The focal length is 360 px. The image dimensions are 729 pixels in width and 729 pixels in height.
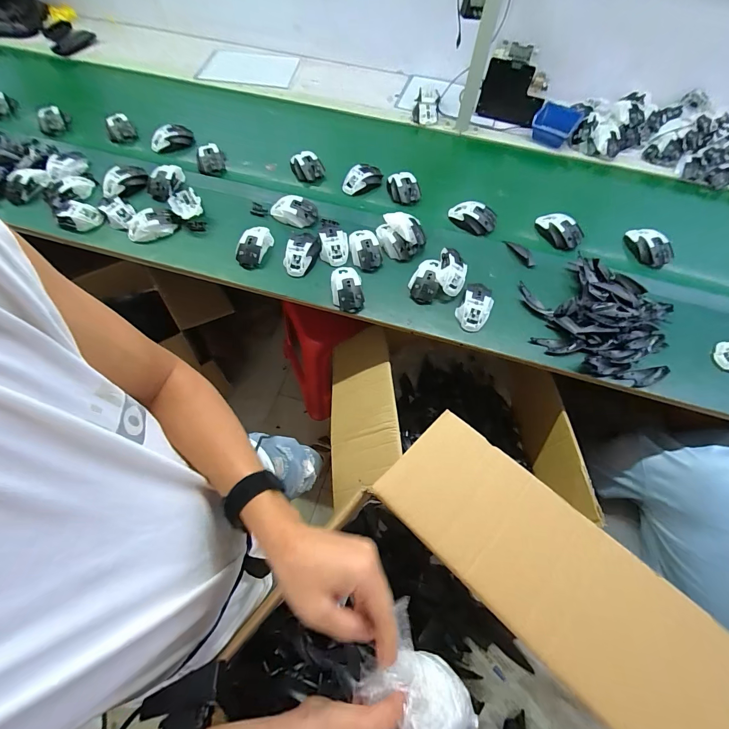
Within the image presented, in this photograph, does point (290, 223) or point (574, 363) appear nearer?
point (574, 363)

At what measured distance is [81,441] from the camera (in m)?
0.23

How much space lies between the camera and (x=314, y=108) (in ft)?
3.64

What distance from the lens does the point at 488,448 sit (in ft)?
1.76

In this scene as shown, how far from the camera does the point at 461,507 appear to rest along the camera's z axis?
19.02 inches

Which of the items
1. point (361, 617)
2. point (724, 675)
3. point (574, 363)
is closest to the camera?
point (361, 617)

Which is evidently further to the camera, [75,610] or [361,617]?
[361,617]

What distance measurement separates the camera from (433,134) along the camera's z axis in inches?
43.23

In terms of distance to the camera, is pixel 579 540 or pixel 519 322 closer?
pixel 579 540

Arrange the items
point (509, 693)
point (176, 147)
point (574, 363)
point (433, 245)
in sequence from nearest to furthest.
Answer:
1. point (509, 693)
2. point (574, 363)
3. point (433, 245)
4. point (176, 147)

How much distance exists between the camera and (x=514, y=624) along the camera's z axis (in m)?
0.40

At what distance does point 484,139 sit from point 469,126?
0.211ft

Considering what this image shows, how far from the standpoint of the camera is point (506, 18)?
3.592ft

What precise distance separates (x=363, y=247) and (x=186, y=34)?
3.830 ft

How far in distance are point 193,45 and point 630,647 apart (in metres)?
1.93

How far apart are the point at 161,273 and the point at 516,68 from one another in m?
1.26

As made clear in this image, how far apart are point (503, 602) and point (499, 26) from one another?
1534 millimetres

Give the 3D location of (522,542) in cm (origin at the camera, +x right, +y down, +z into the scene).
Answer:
(20.0, 22.4, 45.1)

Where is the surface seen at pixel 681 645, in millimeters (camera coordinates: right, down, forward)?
(351, 311, 395)

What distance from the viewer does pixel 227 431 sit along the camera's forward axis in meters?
0.37

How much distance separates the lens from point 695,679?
0.38 metres

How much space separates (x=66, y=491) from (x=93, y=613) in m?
0.09

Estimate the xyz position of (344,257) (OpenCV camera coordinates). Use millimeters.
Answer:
(-46, -247, 826)
